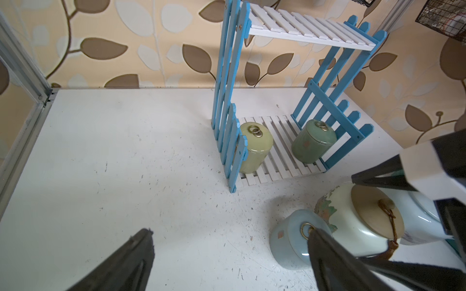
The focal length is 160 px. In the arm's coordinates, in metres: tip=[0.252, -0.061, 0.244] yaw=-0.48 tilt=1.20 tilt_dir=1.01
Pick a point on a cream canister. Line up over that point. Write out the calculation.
Cream canister: at (360, 221)
Going straight down, the gripper lands at: (203, 276)
Error right in the picture: about 0.261 m
Error up in the picture: about 0.069 m
Picture right, in the arm's axes = (cos(yaw), sin(yaw)) = (cos(-0.48), sin(-0.48)) = (0.887, -0.462)
Picture up, in the arm's axes = (-sin(yaw), cos(yaw)) = (0.462, 0.887)
Move = error right * picture right + error up * picture up = 0.261 * (0.887, -0.462) + 0.069 * (0.462, 0.887) = (0.263, -0.059) m
Target = tip + move = (0.252, -0.061) + (0.263, -0.059) = (0.515, -0.120) m
Distance to move = sqrt(0.263^2 + (-0.059)^2) = 0.270 m
Lined up before the move (within 0.02 m)? 0.270 >= 0.02, so no
